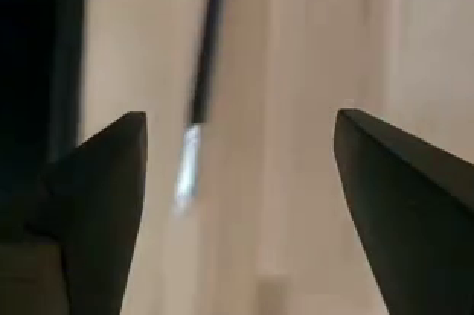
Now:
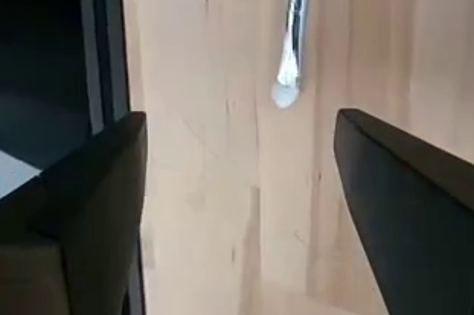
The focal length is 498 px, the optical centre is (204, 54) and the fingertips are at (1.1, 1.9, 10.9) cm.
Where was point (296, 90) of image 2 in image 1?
[190, 196]
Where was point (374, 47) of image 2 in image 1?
[241, 155]
